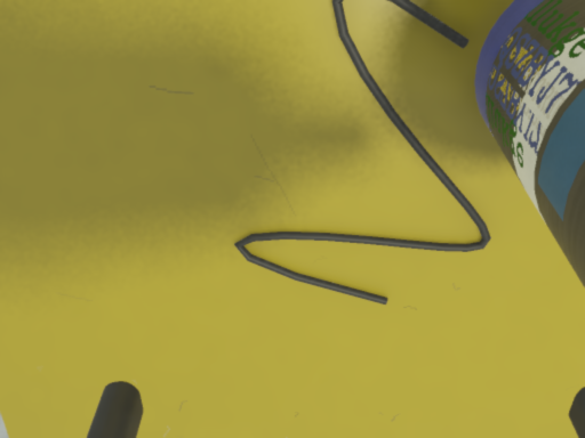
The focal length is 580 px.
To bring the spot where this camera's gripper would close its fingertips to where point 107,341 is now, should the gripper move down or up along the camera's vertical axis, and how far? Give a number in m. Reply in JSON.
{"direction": "down", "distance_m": 0.023}

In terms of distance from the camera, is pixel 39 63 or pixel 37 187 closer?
pixel 39 63

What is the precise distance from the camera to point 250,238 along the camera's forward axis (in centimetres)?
22.7

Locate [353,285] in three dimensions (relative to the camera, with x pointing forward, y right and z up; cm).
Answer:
(24.1, 2.5, -2.8)

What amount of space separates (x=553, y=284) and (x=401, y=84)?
109mm

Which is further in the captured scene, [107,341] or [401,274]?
[107,341]

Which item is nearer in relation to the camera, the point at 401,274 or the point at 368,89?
the point at 368,89

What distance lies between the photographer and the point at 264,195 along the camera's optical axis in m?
0.219

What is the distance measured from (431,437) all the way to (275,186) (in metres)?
0.162

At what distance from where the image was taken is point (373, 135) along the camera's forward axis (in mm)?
205

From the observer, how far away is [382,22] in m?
0.184

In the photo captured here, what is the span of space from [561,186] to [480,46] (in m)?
0.079

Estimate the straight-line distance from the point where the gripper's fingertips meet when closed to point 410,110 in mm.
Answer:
120

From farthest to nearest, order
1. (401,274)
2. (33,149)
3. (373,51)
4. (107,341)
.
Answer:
1. (107,341)
2. (401,274)
3. (33,149)
4. (373,51)

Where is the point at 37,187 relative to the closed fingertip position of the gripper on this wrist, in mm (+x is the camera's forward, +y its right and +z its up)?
(115, -108, 44)

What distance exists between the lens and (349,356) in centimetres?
26.4

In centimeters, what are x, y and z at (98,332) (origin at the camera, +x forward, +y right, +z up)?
(26.1, -8.6, -5.1)

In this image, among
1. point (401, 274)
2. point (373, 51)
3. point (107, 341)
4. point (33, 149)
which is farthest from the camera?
point (107, 341)

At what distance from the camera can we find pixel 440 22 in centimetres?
18.1

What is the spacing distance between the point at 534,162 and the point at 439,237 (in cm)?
9.0

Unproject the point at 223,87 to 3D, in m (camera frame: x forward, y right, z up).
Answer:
(0.197, -0.023, 0.044)

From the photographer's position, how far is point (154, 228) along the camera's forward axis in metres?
0.229

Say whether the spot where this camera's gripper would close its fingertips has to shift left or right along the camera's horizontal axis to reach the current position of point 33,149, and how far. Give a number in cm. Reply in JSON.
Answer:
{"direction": "left", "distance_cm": 10.5}

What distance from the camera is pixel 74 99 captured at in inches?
7.93

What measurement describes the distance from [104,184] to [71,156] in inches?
0.60

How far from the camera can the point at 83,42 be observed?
7.50 inches
